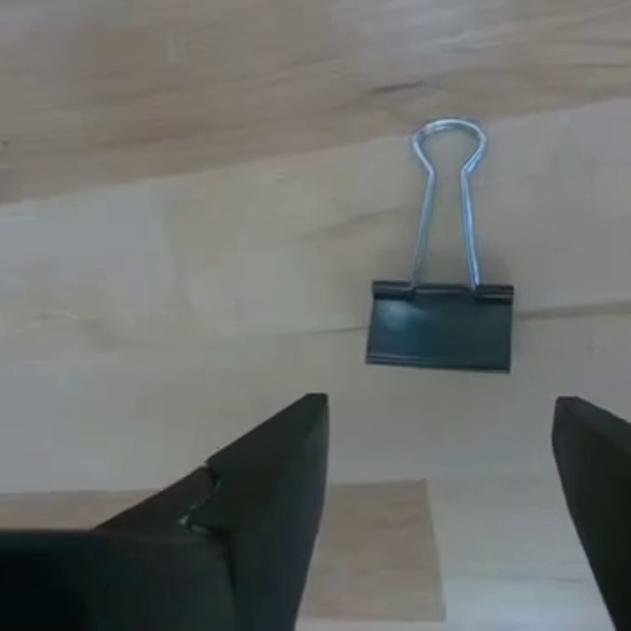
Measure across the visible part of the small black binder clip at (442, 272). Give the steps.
True size ≈ 5.6 cm
Edges: (437, 369), (452, 119)
Size in pixels = √((452 − 437)² + (369 − 119)²) = 250 px
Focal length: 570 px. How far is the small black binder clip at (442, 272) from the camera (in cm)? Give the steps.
Distance from the camera = focal length × true size ÷ size in pixels = 570 × 5.6 ÷ 250 = 12.8 cm
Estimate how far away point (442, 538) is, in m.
0.15
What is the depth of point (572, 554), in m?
0.15
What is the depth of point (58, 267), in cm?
15.3
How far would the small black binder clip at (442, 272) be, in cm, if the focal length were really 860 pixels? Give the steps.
Distance from the camera = focal length × true size ÷ size in pixels = 860 × 5.6 ÷ 250 = 19.3 cm
